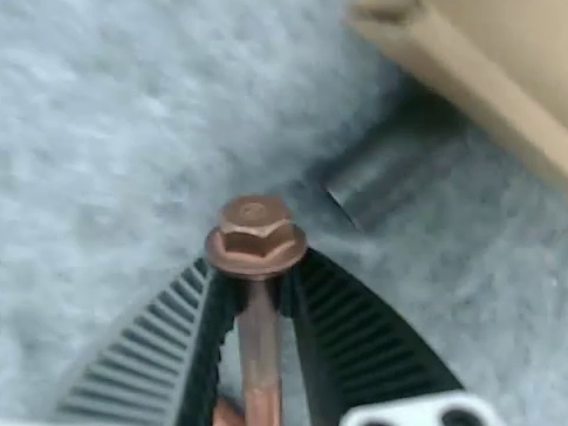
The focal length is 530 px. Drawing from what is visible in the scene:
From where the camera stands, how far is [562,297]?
15.9 cm

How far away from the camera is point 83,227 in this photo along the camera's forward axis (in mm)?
133

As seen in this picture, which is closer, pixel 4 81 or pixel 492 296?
pixel 4 81

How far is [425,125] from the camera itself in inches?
5.06

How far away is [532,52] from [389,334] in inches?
3.39

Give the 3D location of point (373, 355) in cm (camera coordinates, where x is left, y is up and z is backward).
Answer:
(-1.5, -2.3, -8.8)

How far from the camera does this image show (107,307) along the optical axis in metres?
0.139

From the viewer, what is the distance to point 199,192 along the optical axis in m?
0.134

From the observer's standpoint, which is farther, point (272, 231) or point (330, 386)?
point (272, 231)

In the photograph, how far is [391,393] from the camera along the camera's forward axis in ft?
0.266

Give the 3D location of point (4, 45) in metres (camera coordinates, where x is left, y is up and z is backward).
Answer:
(0.063, 0.038, -0.119)

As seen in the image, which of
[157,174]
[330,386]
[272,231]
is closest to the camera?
[330,386]

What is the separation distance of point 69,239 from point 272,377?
60 millimetres

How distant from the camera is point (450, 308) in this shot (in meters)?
0.156

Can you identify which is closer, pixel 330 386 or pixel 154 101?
pixel 330 386

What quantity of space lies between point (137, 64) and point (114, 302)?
0.060m

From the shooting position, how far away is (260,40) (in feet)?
0.406

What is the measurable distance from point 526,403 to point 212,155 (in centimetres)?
12.7

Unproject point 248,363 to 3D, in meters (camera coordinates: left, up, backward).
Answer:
(0.008, -0.034, -0.120)

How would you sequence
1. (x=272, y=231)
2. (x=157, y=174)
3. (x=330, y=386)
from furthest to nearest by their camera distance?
(x=157, y=174) → (x=272, y=231) → (x=330, y=386)

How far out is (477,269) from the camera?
6.01 inches

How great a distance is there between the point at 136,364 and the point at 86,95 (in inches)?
2.67

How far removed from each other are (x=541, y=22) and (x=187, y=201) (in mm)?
99
